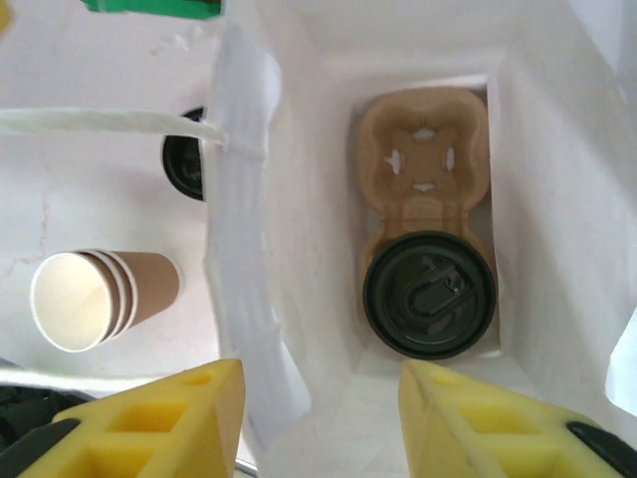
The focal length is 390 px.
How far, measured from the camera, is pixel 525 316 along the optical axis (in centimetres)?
25.8

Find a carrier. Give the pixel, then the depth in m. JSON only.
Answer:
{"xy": [383, 130], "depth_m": 0.340}

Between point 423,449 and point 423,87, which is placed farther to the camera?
point 423,87

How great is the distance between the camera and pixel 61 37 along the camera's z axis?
46.8 centimetres

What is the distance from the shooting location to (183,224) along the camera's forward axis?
433 millimetres

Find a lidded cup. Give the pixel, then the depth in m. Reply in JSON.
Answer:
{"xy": [428, 293], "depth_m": 0.258}

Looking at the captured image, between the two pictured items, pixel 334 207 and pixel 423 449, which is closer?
pixel 423 449

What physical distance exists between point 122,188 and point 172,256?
0.334 ft

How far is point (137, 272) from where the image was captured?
0.360 meters

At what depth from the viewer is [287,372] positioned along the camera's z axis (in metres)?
0.161

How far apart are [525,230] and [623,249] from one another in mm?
112

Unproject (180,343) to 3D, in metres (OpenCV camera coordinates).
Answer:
(-0.154, 0.118, 0.442)

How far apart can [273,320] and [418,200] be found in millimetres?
200

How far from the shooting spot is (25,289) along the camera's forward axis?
19.80 inches

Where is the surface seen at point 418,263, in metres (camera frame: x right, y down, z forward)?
(0.068, 0.016, 0.263)

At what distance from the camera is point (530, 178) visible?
230 millimetres

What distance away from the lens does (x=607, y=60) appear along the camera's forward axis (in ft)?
0.436

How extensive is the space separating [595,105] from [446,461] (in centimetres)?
15.0

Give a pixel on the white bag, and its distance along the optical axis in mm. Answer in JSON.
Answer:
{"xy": [250, 199], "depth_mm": 156}
